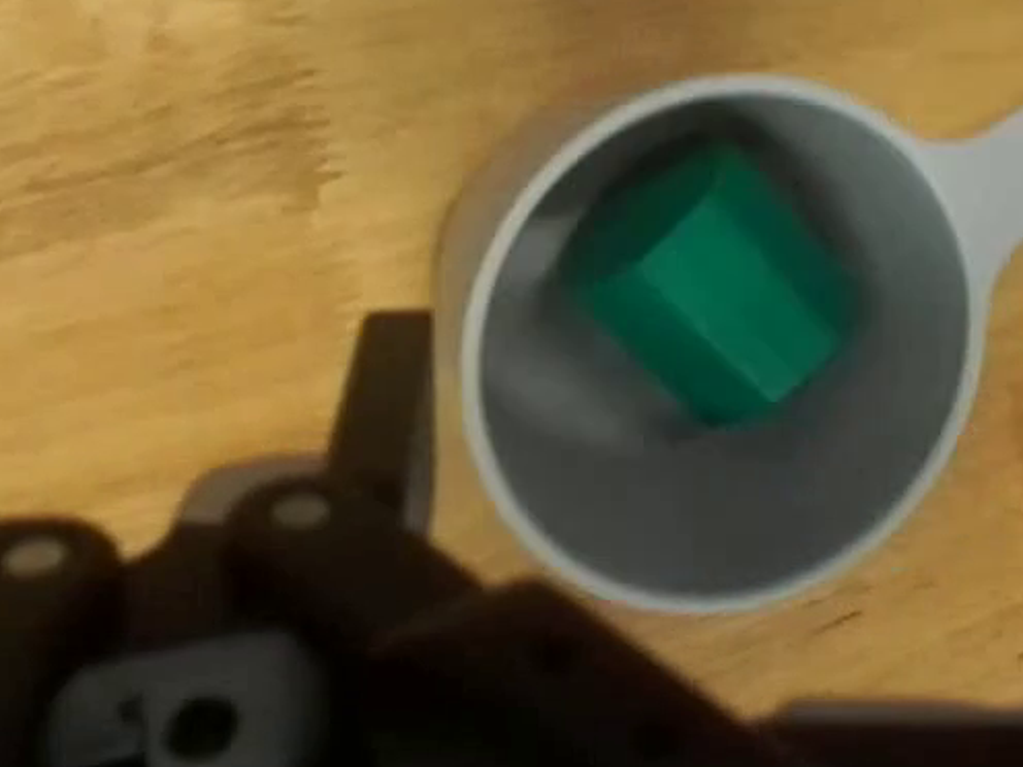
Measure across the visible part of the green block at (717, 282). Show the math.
Real size ≈ 4.7 cm
Endpoints: (618, 184), (811, 376)
Size in the image = sqrt((811 - 618)^2 + (376 - 184)^2) = 272 px
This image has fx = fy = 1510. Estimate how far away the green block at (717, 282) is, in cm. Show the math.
Depth = focal length * real size / size in the image = 1510 * 4.7 / 272 = 26.1 cm
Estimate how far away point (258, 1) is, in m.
0.267
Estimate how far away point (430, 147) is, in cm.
28.0
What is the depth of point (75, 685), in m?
0.100
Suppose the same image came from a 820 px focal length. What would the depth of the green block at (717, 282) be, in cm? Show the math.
Depth = focal length * real size / size in the image = 820 * 4.7 / 272 = 14.2 cm
